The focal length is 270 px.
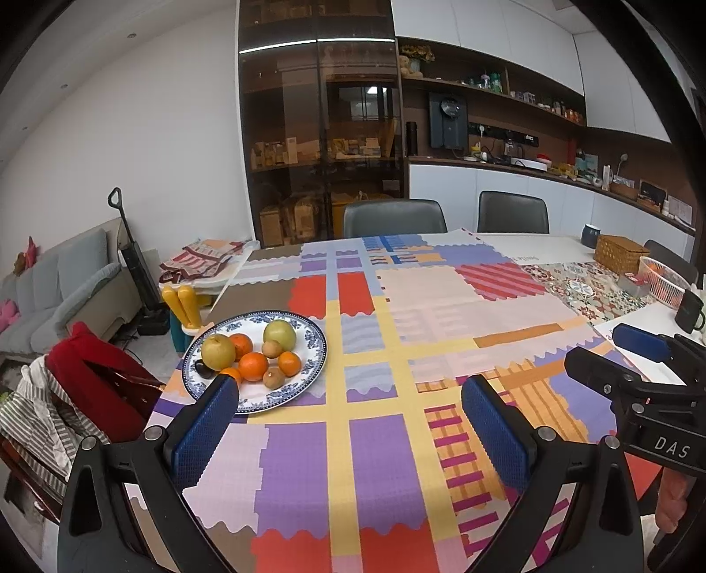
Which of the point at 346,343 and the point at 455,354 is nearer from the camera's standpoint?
the point at 455,354

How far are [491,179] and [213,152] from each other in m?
1.678

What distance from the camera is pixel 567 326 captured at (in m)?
0.381

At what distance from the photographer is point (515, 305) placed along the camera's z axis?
45.8cm

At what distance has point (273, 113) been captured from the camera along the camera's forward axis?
1.201m

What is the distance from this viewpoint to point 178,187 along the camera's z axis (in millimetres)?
1455

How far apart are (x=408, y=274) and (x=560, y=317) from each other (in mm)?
346

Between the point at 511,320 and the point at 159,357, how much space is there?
1886mm

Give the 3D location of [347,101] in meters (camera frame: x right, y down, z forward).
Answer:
(-0.016, -1.155, 1.269)

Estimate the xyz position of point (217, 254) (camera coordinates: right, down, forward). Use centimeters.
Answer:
(-77.3, -26.2, 143.9)

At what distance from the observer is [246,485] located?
0.208 metres

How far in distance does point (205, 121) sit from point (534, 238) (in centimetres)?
190.4

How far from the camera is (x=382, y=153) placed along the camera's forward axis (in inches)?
52.12

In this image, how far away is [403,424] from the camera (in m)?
0.272

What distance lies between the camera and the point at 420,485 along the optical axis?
8.11 inches

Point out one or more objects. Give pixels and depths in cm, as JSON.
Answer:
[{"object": "patchwork multicolour tablecloth", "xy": [353, 462], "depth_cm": 23.5}]

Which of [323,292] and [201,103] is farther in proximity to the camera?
[201,103]

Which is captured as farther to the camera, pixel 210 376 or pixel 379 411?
pixel 210 376
